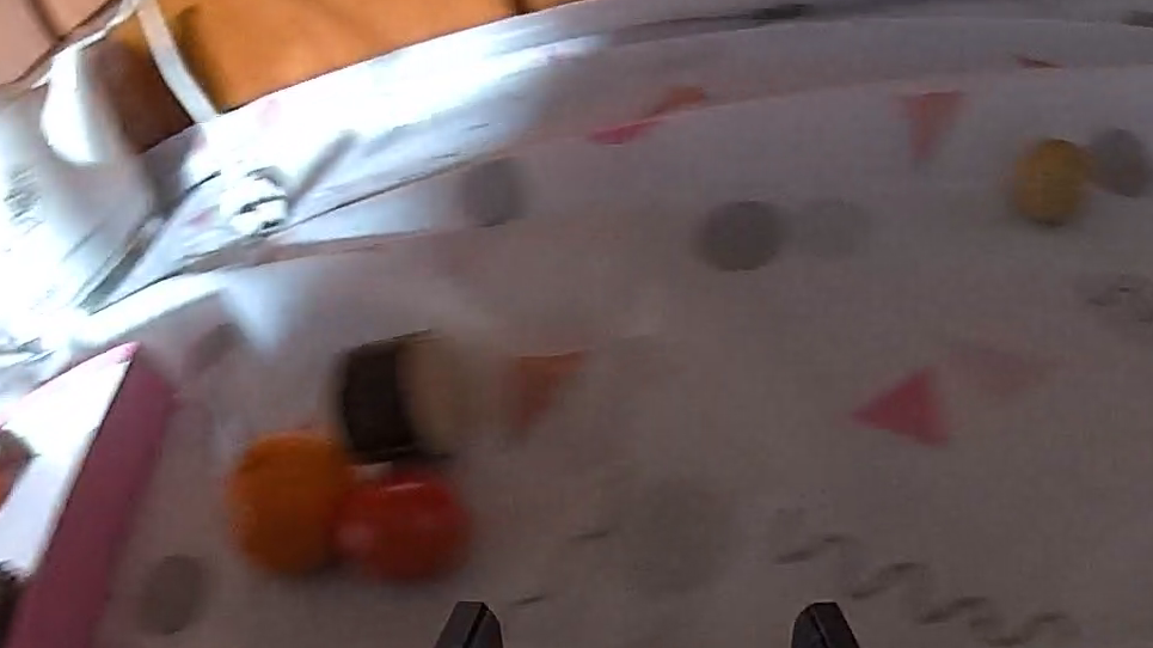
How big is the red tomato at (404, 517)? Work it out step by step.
True size ~ 2.7 cm
Edge pixels: (404, 471), (404, 580)
Size in pixels = 580 - 471 = 109 px
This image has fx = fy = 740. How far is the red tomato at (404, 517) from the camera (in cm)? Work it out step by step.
Depth = focal length * true size / size in pixels = 740 * 2.7 / 109 = 18.3 cm
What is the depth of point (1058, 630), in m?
0.130
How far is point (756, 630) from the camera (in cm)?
15.0
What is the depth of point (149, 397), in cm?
24.5
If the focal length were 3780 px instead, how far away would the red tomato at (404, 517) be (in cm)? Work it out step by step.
Depth = focal length * true size / size in pixels = 3780 * 2.7 / 109 = 93.6 cm
